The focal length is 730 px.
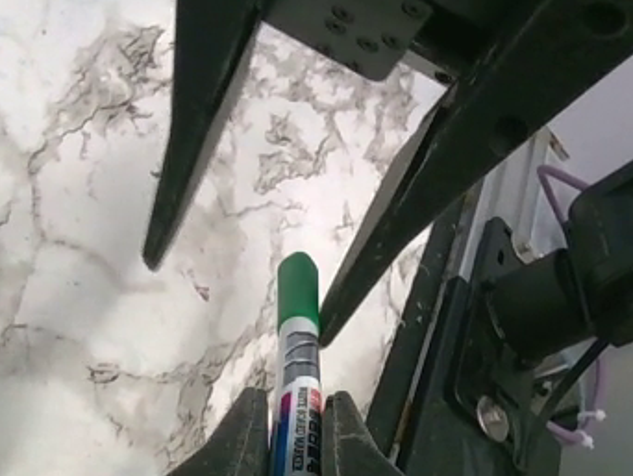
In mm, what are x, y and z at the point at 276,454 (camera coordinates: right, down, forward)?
(-7, 39, 126)

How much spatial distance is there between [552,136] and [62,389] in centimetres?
60.5

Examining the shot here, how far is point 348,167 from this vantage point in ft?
1.529

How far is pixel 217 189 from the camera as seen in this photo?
37.0 cm

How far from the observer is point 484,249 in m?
0.531

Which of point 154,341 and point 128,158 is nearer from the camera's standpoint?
point 154,341

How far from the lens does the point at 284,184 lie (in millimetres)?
411

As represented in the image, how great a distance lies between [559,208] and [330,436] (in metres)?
0.605

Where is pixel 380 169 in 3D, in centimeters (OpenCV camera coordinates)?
(4.3, -4.5, 49.1)

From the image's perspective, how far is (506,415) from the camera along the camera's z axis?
44.3 centimetres

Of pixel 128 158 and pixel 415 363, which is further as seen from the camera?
pixel 415 363

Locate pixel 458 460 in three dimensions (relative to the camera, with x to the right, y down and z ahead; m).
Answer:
(0.082, 0.128, 0.404)

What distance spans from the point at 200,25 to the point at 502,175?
0.505 metres

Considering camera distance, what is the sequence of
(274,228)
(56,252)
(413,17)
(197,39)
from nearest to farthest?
(197,39) → (413,17) → (56,252) → (274,228)

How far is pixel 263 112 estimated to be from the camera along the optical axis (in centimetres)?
42.8

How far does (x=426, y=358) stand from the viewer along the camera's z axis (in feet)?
1.427

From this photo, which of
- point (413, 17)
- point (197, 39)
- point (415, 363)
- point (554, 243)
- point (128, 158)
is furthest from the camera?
point (554, 243)

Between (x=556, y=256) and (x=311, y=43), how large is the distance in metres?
0.295

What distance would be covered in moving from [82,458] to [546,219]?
1.649 feet

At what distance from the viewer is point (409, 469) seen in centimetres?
37.4

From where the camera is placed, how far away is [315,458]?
0.405 feet

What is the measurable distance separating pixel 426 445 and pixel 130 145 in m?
0.221

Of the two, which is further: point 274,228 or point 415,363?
point 415,363
